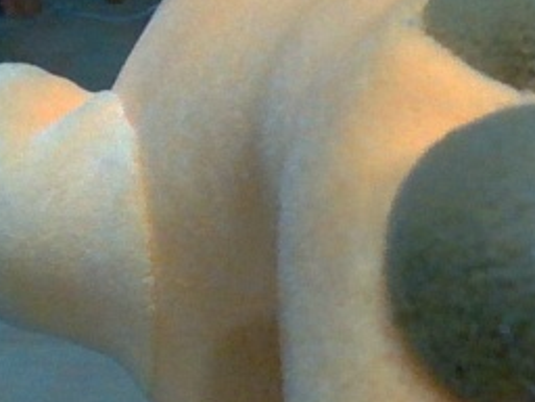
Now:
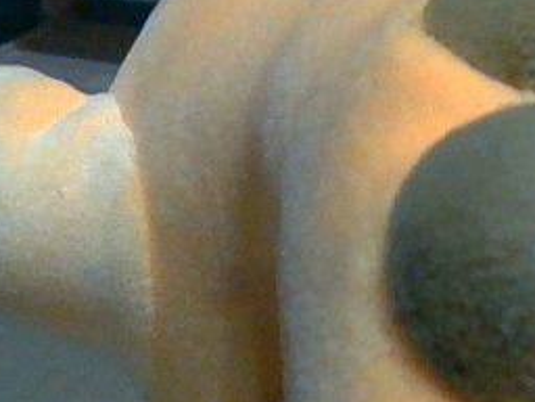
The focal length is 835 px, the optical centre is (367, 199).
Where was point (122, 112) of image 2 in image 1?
[124, 109]
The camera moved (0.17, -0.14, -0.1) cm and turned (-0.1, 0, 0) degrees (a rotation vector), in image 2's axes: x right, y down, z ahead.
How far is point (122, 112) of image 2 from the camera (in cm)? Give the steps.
Match in image 1: (124, 109)
Lens distortion: small
Corrected for the turn = (124, 109) rotated by (0.1, 0, 0) degrees = (124, 108)
Shift in y = 108 - 112 = -4 px, too small to triangulate
Depth ≈ 12.0 cm
